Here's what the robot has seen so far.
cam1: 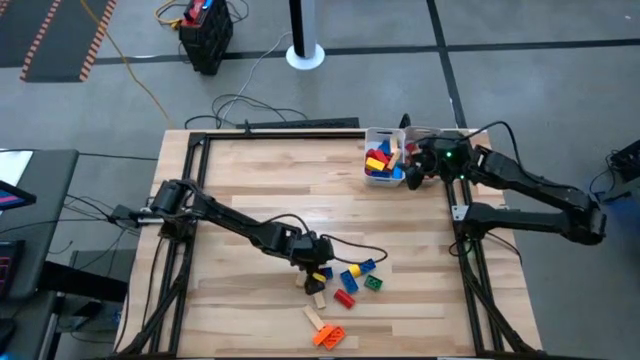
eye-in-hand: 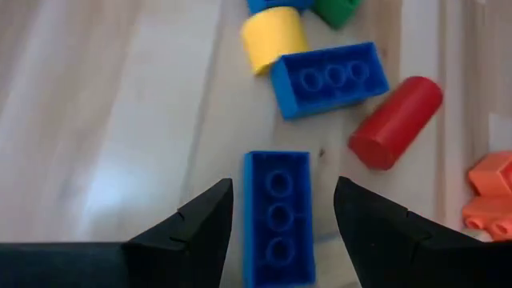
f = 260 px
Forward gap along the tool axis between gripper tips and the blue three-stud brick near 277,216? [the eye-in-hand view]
0.9 cm

